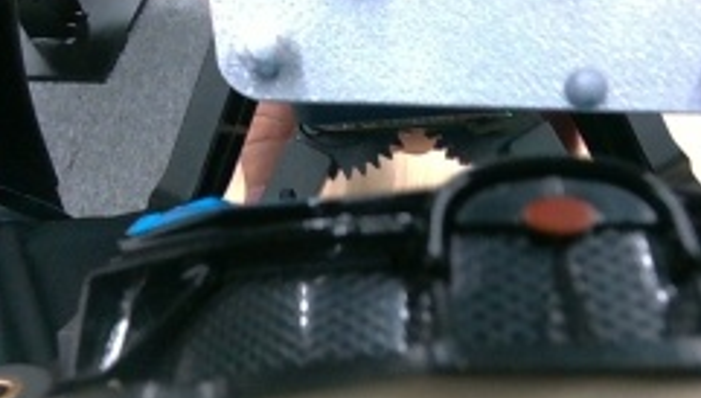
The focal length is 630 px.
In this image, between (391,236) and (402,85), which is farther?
(402,85)

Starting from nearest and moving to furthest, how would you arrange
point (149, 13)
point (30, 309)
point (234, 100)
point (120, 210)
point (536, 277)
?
1. point (536, 277)
2. point (234, 100)
3. point (30, 309)
4. point (120, 210)
5. point (149, 13)

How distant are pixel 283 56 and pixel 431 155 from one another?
205mm

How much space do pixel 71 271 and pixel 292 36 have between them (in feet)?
0.982

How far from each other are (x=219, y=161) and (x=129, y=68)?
50.73 inches

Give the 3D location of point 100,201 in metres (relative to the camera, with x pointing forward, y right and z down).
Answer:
(1.110, -0.426, 0.005)

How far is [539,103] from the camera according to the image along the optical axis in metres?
0.077

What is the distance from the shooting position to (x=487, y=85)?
77 mm

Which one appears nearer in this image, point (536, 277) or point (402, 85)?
point (536, 277)

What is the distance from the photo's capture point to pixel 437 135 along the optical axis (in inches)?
5.34

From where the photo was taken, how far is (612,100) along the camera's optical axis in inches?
3.03

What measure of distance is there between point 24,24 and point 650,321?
4.964 ft

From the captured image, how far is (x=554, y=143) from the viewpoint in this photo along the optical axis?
0.140m

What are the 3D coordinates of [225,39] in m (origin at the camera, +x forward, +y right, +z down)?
(0.077, -0.015, -0.019)

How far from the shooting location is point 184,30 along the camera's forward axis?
138.3 cm

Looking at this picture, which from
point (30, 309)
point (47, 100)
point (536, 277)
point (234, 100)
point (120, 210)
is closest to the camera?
point (536, 277)

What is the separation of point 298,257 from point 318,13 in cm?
3.4

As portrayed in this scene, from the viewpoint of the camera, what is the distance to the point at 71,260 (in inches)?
13.48

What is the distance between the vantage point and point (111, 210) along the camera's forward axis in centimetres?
109.6

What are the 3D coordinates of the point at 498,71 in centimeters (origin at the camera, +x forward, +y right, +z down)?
(7.6, 1.8, -1.6)

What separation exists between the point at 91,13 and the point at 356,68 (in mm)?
1515

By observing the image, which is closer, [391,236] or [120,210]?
[391,236]

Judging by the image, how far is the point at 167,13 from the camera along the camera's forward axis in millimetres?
1427
